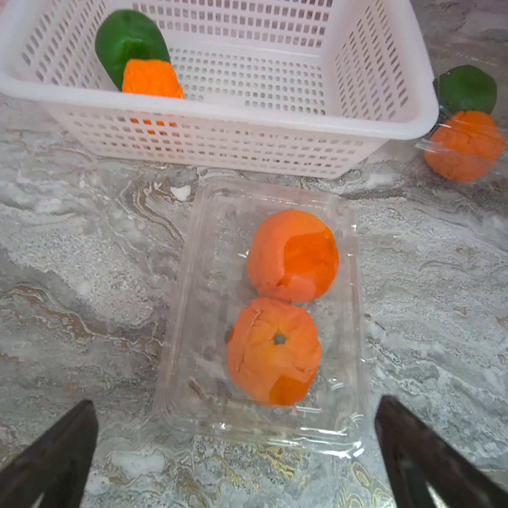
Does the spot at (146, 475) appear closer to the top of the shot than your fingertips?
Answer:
no
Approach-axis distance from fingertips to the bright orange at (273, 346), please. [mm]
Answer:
75 mm
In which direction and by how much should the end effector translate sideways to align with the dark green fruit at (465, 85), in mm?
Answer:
right 255 mm
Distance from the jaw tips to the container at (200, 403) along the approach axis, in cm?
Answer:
8.8 cm
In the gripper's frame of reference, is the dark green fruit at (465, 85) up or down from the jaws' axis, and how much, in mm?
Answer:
up 97 mm
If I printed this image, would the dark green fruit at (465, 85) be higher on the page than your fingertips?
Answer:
yes
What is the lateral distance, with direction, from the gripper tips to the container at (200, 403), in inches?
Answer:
left 1.2 in
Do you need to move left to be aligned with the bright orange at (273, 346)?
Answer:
no
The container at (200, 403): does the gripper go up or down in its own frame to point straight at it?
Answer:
down
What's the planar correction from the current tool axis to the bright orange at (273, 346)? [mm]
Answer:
right 23 mm, down 47 mm
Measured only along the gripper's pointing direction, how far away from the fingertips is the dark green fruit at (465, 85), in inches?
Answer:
11.8 in
